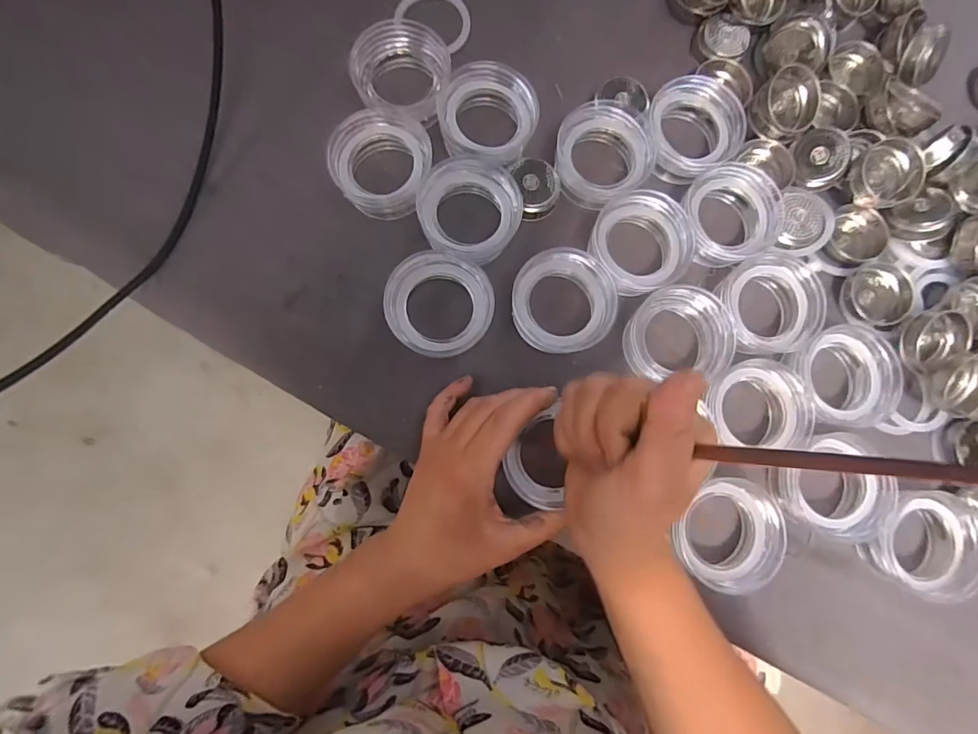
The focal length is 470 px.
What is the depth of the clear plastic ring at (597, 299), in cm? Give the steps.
Opposite edges: (511, 301), (618, 301)
Physical size ≈ 7.3 cm
Size in the image = 618 - 511 = 107 px
Distance from the camera = focal length * physical size / size in the image = 470 * 7.3 / 107 = 32.1 cm
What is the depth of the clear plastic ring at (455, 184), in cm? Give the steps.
Opposite edges: (415, 209), (523, 209)
Physical size ≈ 7.4 cm
Size in the image = 523 - 415 = 108 px
Distance from the camera = focal length * physical size / size in the image = 470 * 7.4 / 108 = 32.2 cm
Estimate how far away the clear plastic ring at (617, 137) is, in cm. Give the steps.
Opposite edges: (596, 100), (596, 209)
Physical size ≈ 7.9 cm
Size in the image = 209 - 100 = 109 px
Distance from the camera = focal length * physical size / size in the image = 470 * 7.9 / 109 = 34.1 cm
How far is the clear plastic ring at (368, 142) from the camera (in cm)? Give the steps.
Opposite edges: (379, 108), (379, 219)
Physical size ≈ 7.7 cm
Size in the image = 219 - 108 = 111 px
Distance from the camera = focal length * physical size / size in the image = 470 * 7.7 / 111 = 32.6 cm
